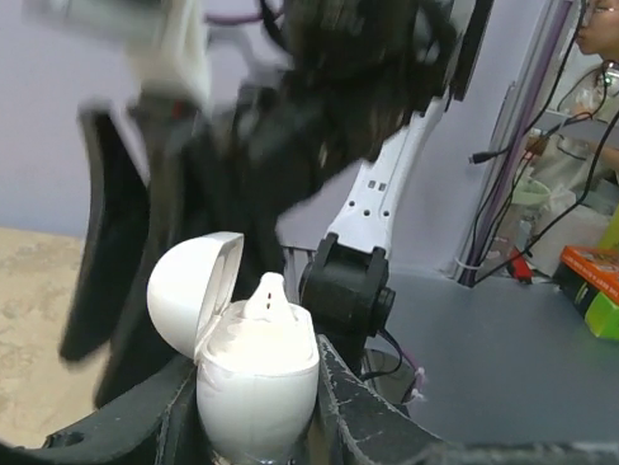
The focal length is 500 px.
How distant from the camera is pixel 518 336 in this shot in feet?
2.232

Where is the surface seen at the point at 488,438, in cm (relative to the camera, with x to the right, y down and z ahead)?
(17.9, 20.5, 48.4)

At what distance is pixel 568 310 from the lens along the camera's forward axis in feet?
2.568

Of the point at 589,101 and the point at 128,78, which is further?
the point at 589,101

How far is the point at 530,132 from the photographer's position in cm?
71.4

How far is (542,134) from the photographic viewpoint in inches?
28.85

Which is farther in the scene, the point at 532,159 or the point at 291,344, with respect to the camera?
the point at 532,159

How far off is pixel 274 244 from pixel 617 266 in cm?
75.1

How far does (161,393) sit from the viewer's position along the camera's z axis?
0.091 m

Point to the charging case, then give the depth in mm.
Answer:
(255, 383), 88 mm

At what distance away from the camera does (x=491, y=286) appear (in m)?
0.813

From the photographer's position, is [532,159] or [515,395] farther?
[532,159]

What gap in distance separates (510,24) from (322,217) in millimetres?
366

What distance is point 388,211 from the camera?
47.6 centimetres

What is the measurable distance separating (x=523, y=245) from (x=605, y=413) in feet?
1.158

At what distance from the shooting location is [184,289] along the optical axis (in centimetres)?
9.5

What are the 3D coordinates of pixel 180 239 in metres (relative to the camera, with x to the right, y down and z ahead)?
(-0.047, 0.003, 0.180)

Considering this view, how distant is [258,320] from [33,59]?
696mm
